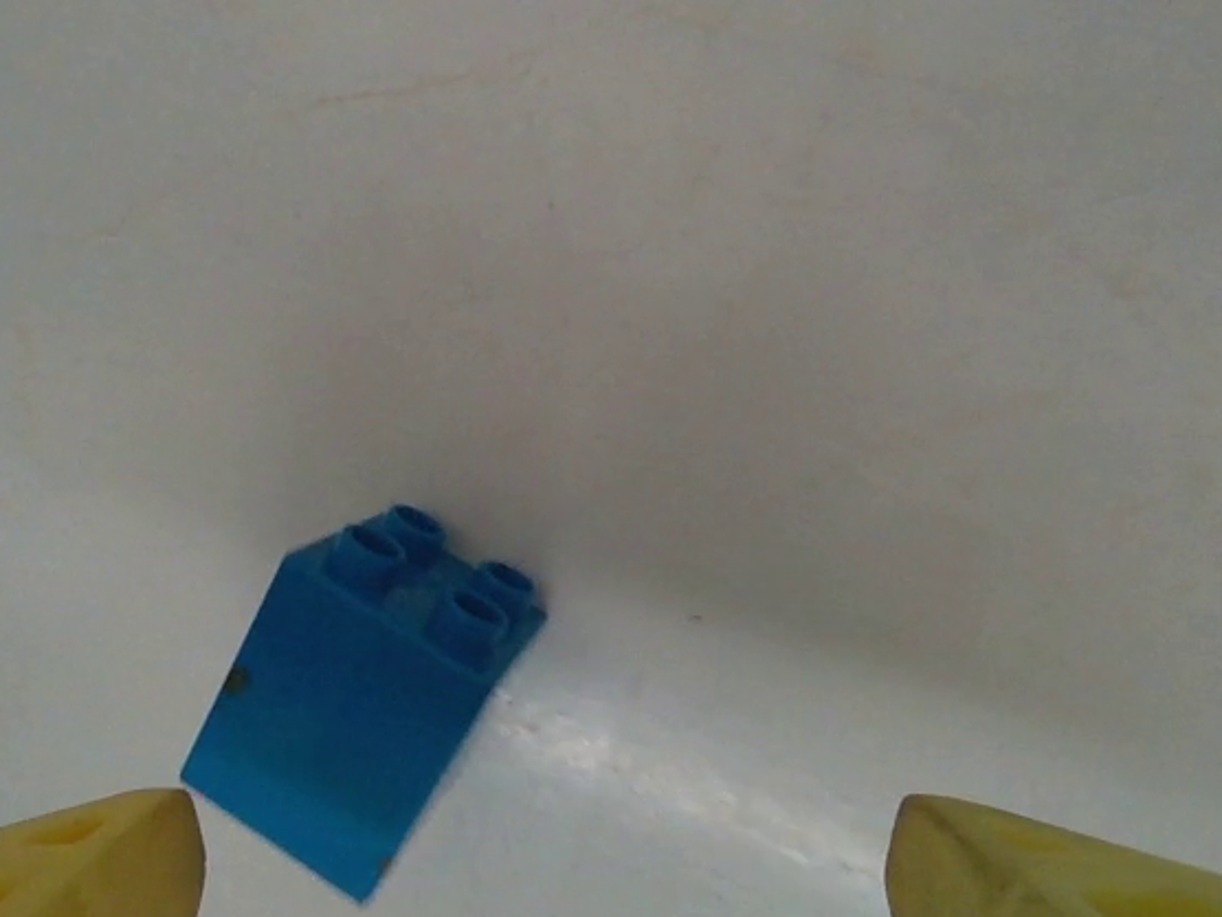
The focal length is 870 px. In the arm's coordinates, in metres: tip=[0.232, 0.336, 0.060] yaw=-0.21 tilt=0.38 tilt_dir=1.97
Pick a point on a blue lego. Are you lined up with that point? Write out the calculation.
Blue lego: pixel (379, 647)
Spot straight below the gripper: (606, 700)
Gap right in the picture ≈ -0.024 m
Gap up in the picture ≈ 0.016 m
Picture right, in the arm's axes = (cos(yaw), sin(yaw)) = (cos(-0.21), sin(-0.21)) = (0.978, -0.208)
Picture up, in the arm's axes = (-sin(yaw), cos(yaw)) = (0.208, 0.978)
Move = gap right × picture right + gap up × picture up = -0.024 × (0.978, -0.208) + 0.016 × (0.208, 0.978) = (-0.020, 0.021) m
Target = tip + move = (0.232, 0.336) + (-0.020, 0.021) = (0.212, 0.357) m
Distance to move = √((-0.020)² + 0.021²) = 0.029 m
Lined up (within 0.02 m)? 0.029 ≥ 0.02, so no
